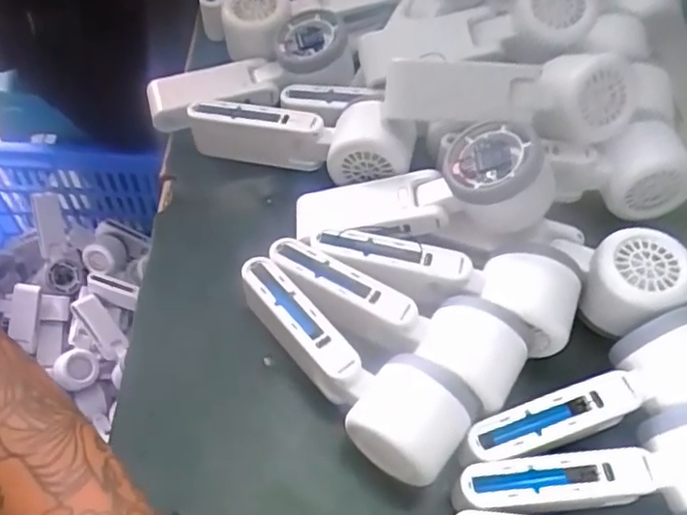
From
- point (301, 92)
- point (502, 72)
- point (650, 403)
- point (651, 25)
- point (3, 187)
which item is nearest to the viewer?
point (650, 403)

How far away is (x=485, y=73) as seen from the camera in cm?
43.2

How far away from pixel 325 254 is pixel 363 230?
0.031 m

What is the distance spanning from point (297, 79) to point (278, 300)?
18.2 centimetres

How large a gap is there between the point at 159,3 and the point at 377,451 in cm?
46.6

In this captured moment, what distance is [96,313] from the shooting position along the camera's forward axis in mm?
896

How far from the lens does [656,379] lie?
384 millimetres

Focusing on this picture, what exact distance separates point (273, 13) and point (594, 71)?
0.227m

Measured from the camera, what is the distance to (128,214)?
3.143 feet

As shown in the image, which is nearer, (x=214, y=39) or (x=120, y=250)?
(x=214, y=39)

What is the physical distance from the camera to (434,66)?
1.393 ft

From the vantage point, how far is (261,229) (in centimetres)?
46.0

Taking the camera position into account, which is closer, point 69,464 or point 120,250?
point 69,464

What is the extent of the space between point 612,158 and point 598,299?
0.316ft

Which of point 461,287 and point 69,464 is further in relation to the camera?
point 461,287

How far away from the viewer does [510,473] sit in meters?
0.349

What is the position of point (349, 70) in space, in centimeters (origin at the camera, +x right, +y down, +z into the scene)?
(0.2, -14.1, 48.9)

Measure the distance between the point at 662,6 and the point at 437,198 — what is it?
278mm

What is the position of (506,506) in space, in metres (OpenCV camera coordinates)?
(0.084, 0.130, 0.339)

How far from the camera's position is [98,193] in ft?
3.025

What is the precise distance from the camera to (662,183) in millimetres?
454

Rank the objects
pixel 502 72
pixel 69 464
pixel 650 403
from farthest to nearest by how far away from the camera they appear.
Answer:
pixel 502 72
pixel 650 403
pixel 69 464

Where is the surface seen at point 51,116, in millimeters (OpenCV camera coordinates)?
(-422, -204, 877)
